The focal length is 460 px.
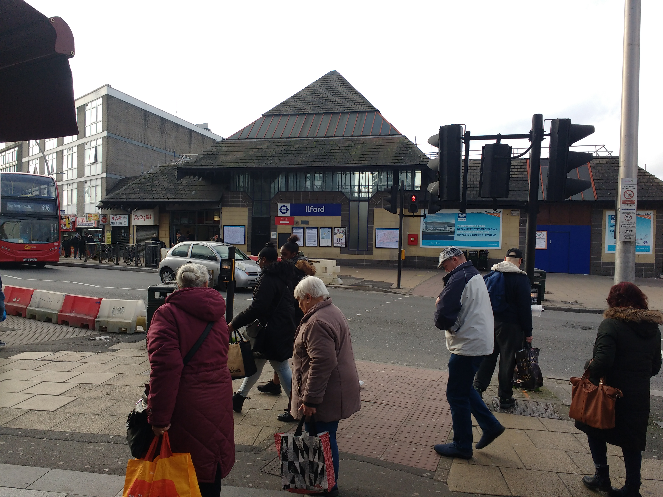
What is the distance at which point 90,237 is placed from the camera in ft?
97.6

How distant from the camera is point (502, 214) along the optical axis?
22.7 m

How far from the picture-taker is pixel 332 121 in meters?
26.1

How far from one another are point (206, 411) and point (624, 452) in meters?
2.90

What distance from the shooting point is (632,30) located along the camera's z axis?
5.64 m

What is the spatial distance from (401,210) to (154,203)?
684 inches

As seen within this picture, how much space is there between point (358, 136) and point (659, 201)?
14.4 meters

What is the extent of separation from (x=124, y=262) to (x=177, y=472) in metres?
24.6

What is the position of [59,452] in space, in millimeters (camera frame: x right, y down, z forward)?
(-2191, 1648, 3736)

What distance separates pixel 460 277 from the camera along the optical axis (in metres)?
3.80

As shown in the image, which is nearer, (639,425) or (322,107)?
(639,425)

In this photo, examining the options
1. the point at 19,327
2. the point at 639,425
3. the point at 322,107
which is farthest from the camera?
the point at 322,107

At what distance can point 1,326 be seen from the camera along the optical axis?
912cm

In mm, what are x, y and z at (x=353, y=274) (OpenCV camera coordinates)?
(984, 1156, 20828)

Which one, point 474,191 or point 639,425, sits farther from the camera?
point 474,191

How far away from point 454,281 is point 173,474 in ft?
8.05

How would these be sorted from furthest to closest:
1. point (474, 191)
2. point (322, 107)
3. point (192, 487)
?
point (322, 107), point (474, 191), point (192, 487)

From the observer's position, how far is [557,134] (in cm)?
532

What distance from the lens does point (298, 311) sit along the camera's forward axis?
5484mm

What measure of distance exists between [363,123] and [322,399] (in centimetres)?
2389

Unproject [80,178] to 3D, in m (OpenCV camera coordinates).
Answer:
(-20.47, -5.68, 37.81)

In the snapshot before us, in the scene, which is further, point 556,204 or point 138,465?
point 556,204

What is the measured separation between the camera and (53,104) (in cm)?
212
